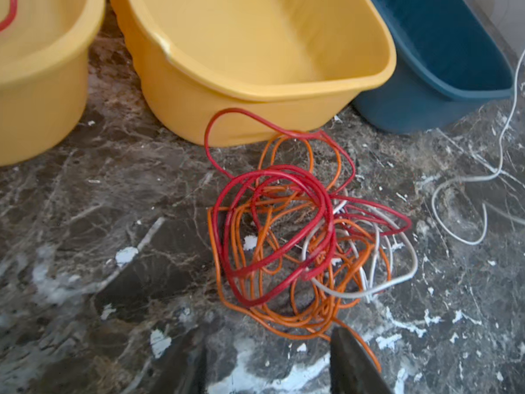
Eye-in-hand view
**Question:** What distance along the pointing axis separates the jaws from the yellow tray located at [251, 23]? Reply in plain English.
**Answer:** Estimated 20.9 cm.

**Question:** if the hand moves 62 cm straight ahead, does it still fall short of the blue bin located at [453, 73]
Return a boolean.
**Answer:** False

**Question:** Where does the blue bin sit laterally compared with the fingertips? Reply in plain English.
**Answer:** It comes to 20.0 cm right.

**Question:** By how much, and which way, is the yellow tray located at [251, 23] off to the side of the gripper? Reply in plain English.
**Answer:** 0.9 cm left, approximately.

**Question:** In the tool frame, what's the up-or-down component of the offset to the blue bin from the tool axis? Reply in plain English.
**Answer:** About 4.1 cm up.

